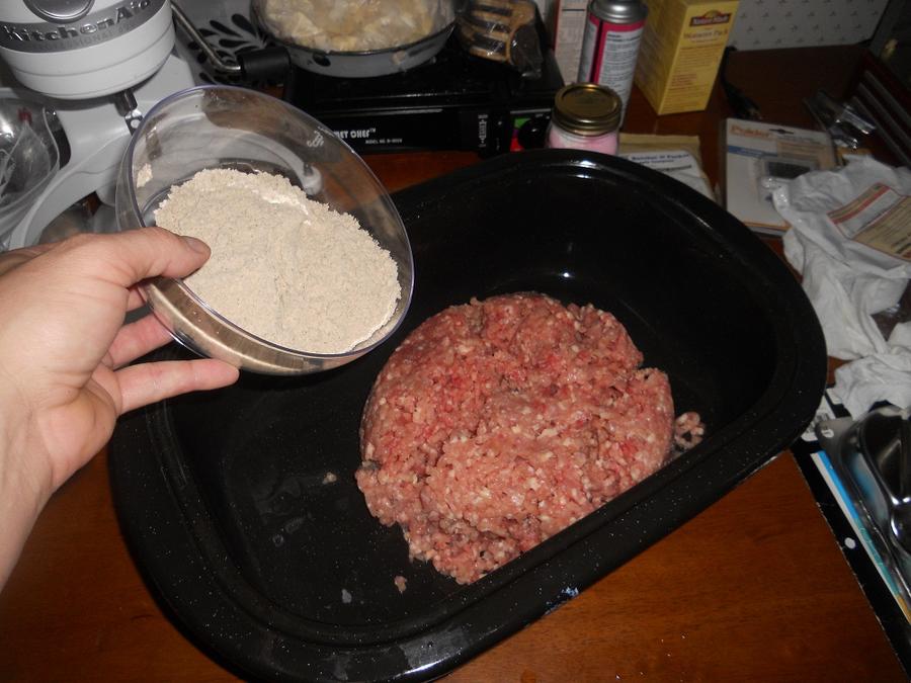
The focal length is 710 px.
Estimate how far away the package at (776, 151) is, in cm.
86.5
